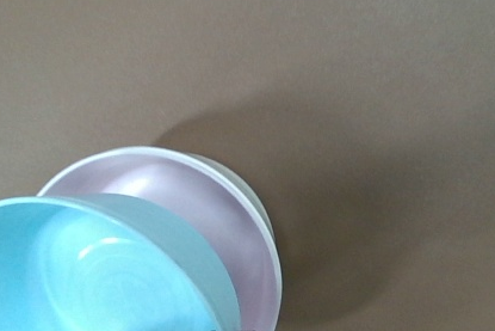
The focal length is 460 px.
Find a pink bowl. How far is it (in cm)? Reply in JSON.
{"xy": [187, 184], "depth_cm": 22.7}
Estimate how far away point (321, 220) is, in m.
0.230
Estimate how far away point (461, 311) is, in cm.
22.6
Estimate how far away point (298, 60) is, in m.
0.216
